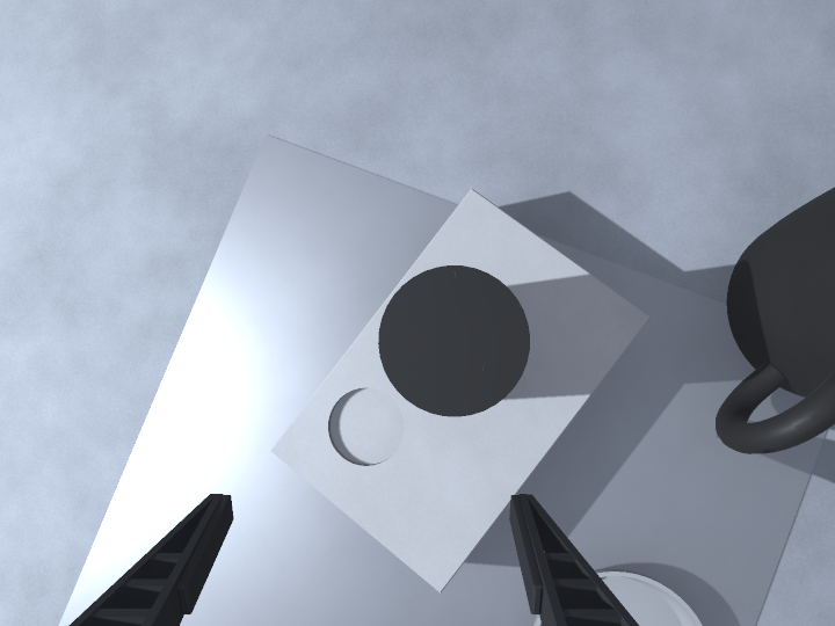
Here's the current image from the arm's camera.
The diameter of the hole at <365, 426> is 29 mm.
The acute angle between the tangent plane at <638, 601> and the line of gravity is 90°.
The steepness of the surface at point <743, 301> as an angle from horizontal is 86°.
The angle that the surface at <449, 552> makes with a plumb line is 90°.
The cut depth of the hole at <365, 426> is 3 mm.
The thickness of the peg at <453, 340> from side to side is 41 mm.
